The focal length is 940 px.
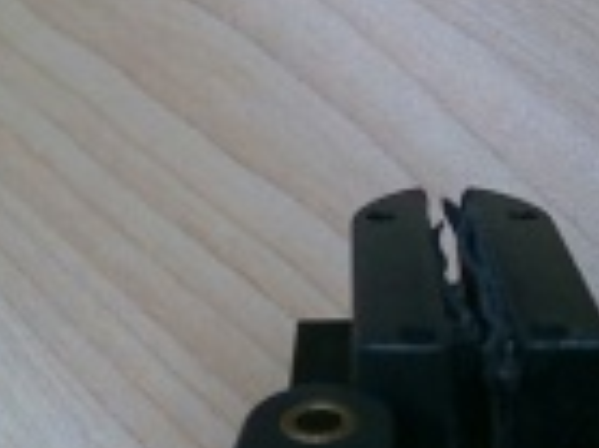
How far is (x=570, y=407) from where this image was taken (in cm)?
7.5

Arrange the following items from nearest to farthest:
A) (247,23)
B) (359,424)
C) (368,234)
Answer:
1. (359,424)
2. (368,234)
3. (247,23)

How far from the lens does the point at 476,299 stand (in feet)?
0.292

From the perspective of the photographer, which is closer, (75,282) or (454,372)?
(454,372)

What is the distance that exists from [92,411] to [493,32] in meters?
0.092

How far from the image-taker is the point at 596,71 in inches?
6.09

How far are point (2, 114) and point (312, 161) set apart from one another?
60 mm

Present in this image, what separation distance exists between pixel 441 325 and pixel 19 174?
0.110 meters

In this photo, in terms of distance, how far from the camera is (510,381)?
7.6cm

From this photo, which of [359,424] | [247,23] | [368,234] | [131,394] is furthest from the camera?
[247,23]

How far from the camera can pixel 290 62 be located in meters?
0.168

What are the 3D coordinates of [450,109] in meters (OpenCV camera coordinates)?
(0.026, -0.019, 0.157)

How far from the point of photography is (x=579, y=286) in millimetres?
84

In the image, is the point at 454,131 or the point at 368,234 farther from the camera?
the point at 454,131

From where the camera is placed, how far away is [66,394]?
15.1 cm

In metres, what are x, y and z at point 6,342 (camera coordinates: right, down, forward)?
(-0.047, 0.019, 0.157)

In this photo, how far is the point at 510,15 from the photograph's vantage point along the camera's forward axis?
0.162m

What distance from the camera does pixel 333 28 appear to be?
168 mm

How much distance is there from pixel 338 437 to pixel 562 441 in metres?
0.020

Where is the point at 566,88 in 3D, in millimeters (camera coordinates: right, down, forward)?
(45, -23, 155)

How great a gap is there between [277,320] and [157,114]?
0.046 m

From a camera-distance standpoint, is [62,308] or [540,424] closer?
[540,424]

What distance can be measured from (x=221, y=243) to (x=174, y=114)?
0.027m
